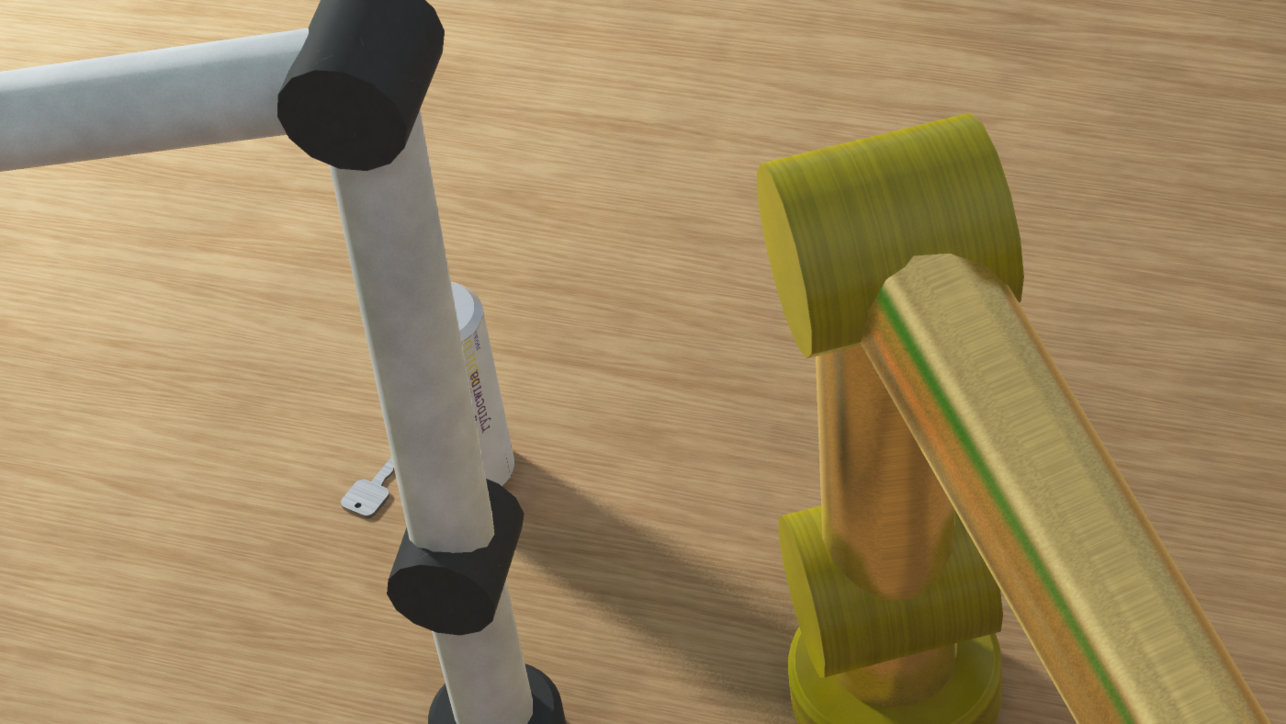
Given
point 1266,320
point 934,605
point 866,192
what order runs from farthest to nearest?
point 1266,320
point 934,605
point 866,192

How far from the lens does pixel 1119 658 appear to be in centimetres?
106.1

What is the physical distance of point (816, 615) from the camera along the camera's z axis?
1343 millimetres

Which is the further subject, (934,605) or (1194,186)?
(1194,186)

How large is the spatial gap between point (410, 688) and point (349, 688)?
0.034 metres

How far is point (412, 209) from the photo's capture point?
1.154 metres

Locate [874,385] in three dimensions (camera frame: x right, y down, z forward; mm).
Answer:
(100, 10, 1202)

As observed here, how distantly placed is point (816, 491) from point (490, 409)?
7.48 inches

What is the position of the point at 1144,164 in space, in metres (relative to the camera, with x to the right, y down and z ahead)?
(0.311, -0.123, 1.718)

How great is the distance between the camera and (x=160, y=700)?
1511 millimetres

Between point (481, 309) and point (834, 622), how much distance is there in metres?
0.289

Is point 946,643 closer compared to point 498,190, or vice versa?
point 946,643

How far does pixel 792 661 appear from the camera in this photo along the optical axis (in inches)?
56.81

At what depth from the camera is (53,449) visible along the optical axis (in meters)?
1.648

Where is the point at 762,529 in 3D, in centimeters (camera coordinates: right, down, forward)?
(6.7, 9.4, 154.9)

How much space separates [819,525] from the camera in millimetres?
1360

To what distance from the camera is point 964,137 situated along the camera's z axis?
114.4 centimetres

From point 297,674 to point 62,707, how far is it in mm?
130

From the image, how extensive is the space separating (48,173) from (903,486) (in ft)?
2.542

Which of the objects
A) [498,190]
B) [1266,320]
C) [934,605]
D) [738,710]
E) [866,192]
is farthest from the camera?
[498,190]

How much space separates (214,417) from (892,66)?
50.0cm

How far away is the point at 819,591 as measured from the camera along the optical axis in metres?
1.341

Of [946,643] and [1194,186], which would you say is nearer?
[946,643]
